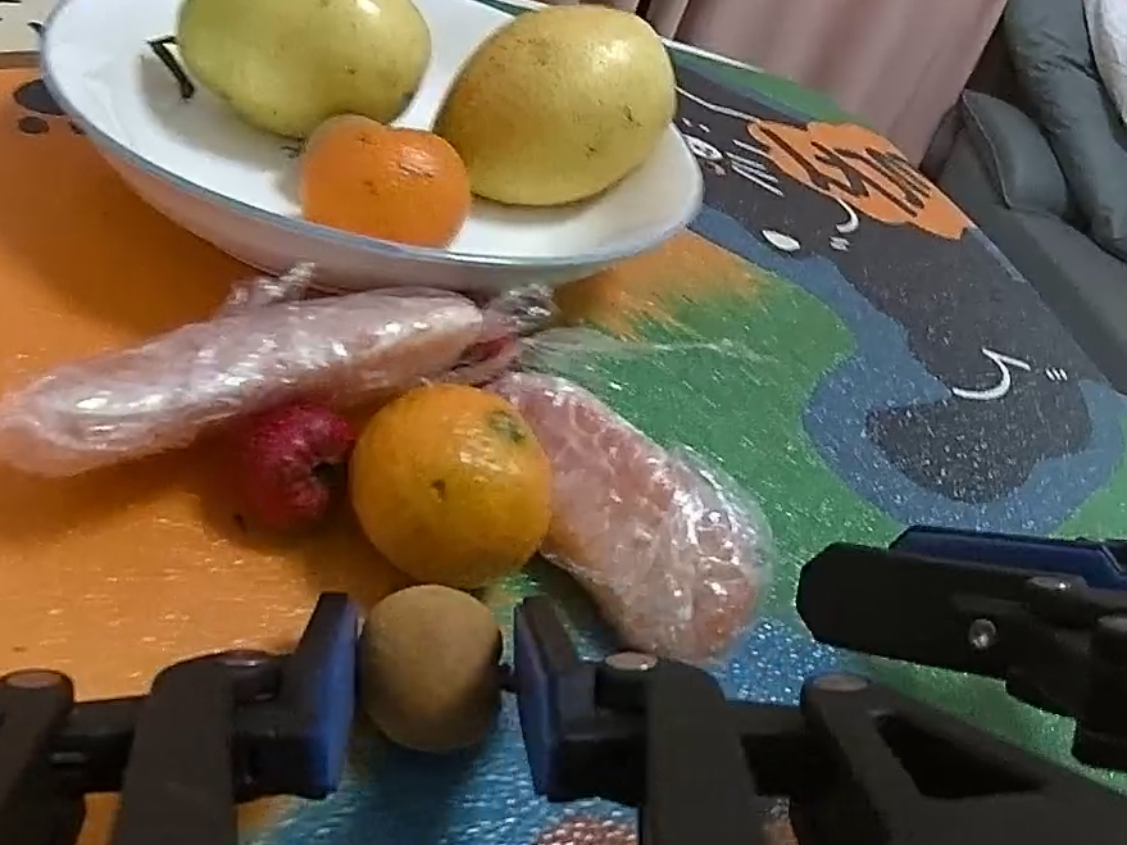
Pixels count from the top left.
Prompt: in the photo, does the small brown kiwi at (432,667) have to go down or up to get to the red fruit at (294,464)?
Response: Up.

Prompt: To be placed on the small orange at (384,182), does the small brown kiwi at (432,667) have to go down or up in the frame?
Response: Up.

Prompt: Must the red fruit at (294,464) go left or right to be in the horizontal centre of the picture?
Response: Right.

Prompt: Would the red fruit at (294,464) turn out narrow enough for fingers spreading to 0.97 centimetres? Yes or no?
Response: No.

